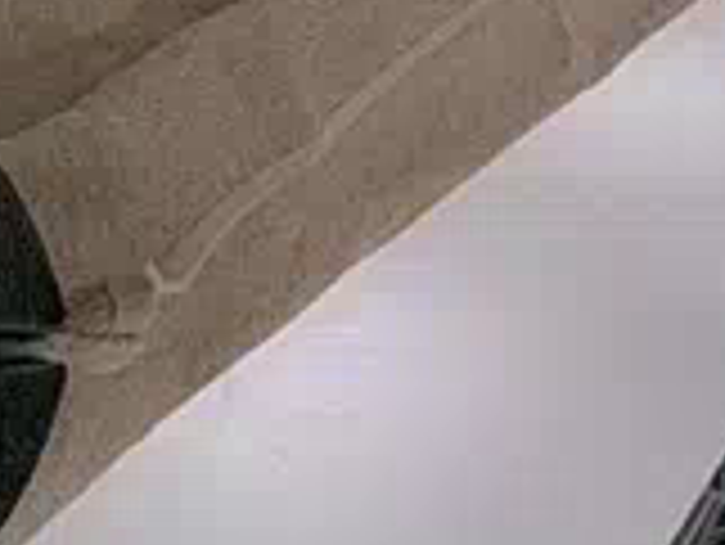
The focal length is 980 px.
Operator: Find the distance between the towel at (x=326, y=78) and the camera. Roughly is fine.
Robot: 36 cm
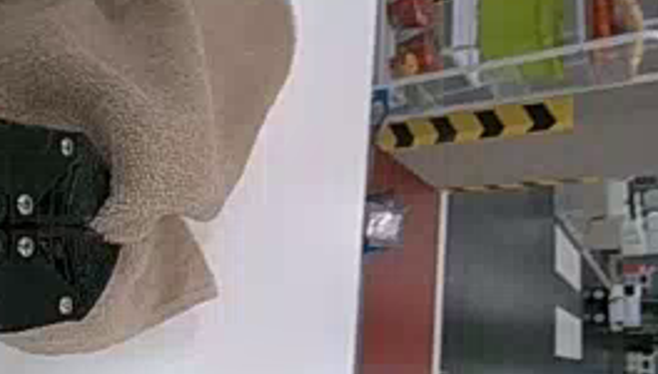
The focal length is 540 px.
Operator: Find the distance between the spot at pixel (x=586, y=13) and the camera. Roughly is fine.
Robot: 142 cm
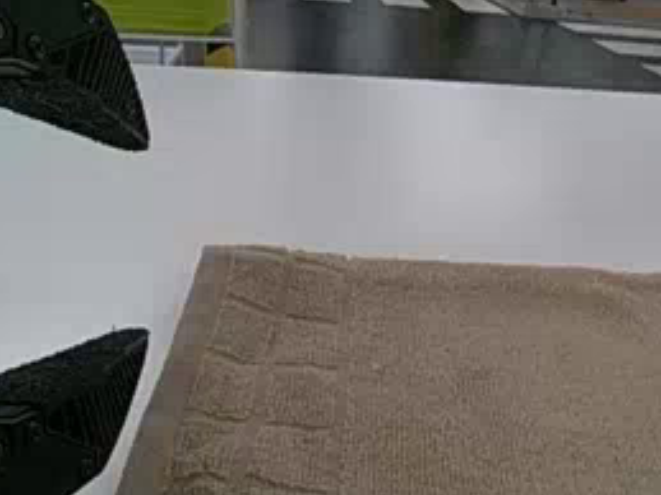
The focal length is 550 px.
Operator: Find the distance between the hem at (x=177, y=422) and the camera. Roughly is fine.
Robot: 21 cm
